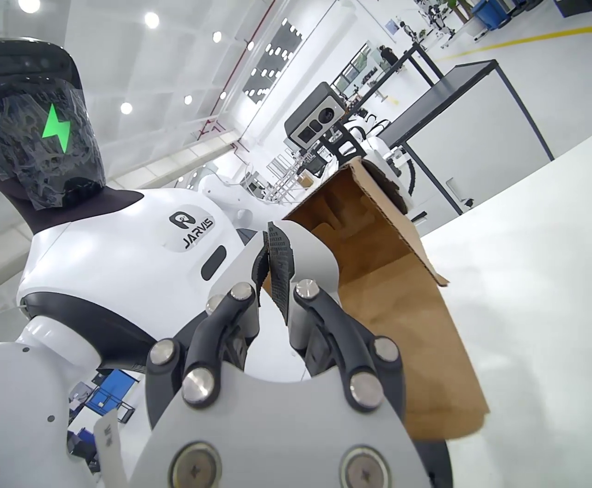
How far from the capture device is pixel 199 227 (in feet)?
1.06

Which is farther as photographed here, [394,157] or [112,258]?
[394,157]

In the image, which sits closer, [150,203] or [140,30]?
[150,203]

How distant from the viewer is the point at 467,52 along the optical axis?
397.2 centimetres

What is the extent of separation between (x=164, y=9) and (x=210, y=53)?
153.2 cm

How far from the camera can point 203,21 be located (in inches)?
160.51

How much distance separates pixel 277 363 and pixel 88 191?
411 mm

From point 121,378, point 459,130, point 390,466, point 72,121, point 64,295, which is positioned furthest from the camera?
point 121,378

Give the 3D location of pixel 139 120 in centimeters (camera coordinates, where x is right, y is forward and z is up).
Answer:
(-306.4, 448.2, 248.0)

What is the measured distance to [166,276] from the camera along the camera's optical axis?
10.61 inches

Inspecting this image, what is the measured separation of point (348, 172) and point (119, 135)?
18.771 feet

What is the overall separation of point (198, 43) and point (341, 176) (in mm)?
6101

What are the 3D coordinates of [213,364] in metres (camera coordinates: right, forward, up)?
(-0.021, 0.063, -0.036)

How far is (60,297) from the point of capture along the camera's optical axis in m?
0.23

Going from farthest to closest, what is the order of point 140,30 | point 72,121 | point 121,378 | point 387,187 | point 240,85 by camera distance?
point 240,85
point 121,378
point 140,30
point 72,121
point 387,187

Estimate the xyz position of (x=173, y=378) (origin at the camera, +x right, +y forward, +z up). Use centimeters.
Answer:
(-3.3, 6.5, -4.1)

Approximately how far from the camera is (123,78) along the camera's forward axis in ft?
11.96

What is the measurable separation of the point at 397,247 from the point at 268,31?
7.57m

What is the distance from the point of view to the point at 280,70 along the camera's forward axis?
236.72 inches

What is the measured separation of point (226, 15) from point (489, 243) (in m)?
6.41

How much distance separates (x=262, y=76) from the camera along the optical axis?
6239 mm

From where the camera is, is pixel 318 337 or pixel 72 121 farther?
pixel 72 121

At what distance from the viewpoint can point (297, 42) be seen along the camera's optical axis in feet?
18.34
